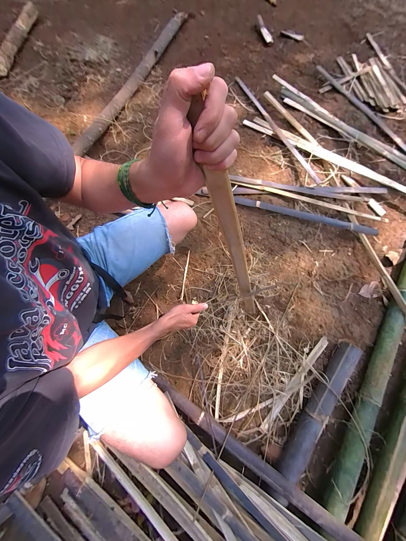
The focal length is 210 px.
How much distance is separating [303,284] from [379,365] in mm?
376

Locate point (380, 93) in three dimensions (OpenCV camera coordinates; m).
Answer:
(1.047, -1.040, 1.257)

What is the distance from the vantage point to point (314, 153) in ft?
3.52

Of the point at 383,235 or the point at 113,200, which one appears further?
the point at 383,235

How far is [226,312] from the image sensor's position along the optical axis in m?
0.83

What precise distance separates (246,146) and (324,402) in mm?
1194

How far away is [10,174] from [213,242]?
29.44 inches

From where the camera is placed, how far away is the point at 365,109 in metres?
1.22

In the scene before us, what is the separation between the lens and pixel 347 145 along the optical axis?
1.13 metres

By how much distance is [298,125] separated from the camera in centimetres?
112.8

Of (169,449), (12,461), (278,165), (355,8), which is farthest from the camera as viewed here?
(355,8)

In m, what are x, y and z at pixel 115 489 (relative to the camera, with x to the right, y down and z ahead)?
(-0.280, 0.704, 0.647)

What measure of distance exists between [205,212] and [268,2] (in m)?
1.87

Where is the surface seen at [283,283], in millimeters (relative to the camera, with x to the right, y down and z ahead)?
(340, 57, 884)

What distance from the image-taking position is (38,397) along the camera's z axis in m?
0.25

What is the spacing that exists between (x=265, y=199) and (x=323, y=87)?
91.2cm

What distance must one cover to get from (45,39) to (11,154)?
1774 millimetres

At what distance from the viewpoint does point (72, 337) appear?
0.36 meters

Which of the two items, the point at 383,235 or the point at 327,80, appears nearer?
the point at 383,235

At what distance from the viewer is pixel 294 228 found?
0.97m

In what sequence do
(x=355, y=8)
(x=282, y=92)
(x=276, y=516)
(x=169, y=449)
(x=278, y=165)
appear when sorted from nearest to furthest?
(x=169, y=449) → (x=276, y=516) → (x=278, y=165) → (x=282, y=92) → (x=355, y=8)

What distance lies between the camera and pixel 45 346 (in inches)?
11.11

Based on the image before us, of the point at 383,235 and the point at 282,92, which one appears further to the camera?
the point at 282,92
